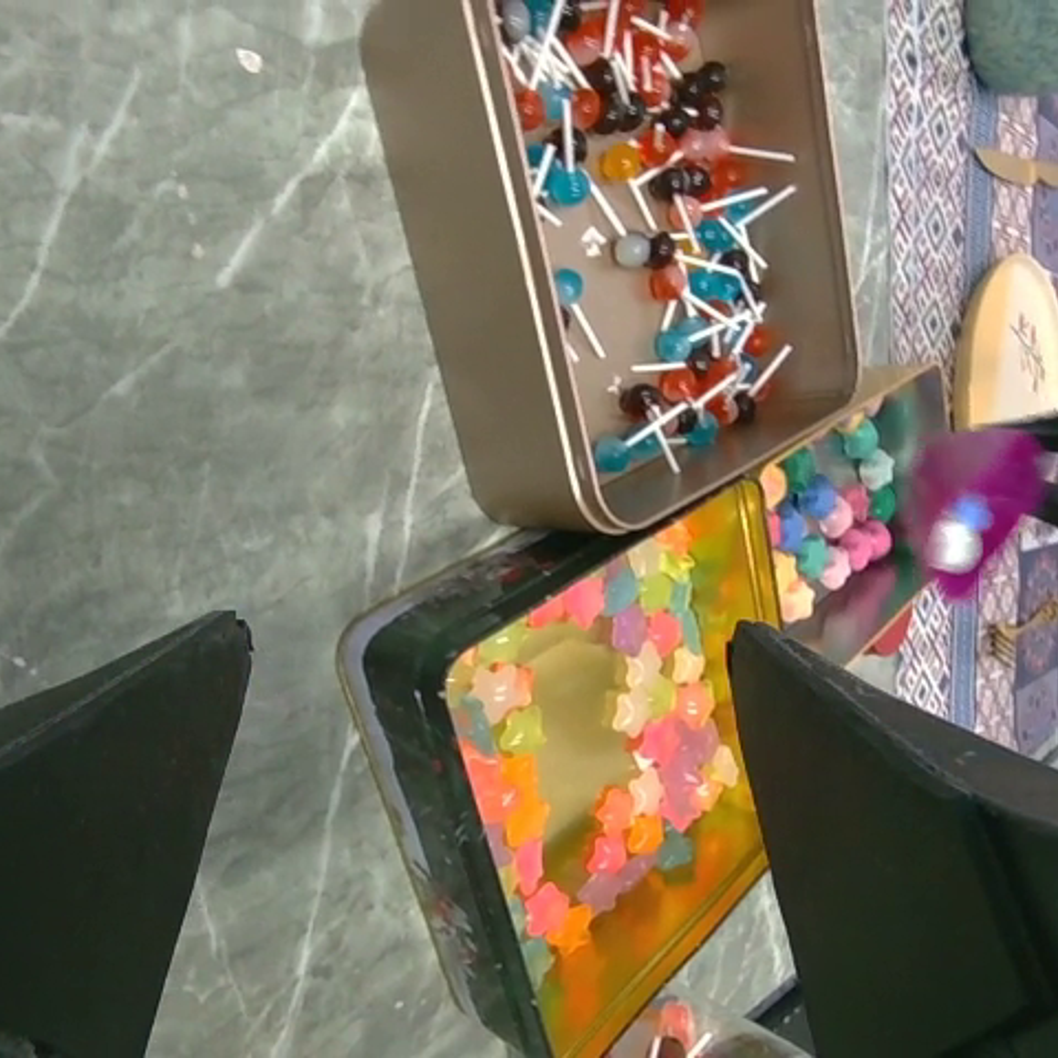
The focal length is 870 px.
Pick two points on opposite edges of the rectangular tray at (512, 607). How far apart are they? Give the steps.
True size ≈ 17.6 cm
Edges: (538, 537), (647, 998)
Apparent size = √((647 - 538)² + (998 - 537)²) = 474 px
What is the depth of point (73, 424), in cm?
22.3
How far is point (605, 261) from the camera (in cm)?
34.9
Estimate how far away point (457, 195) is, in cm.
26.4
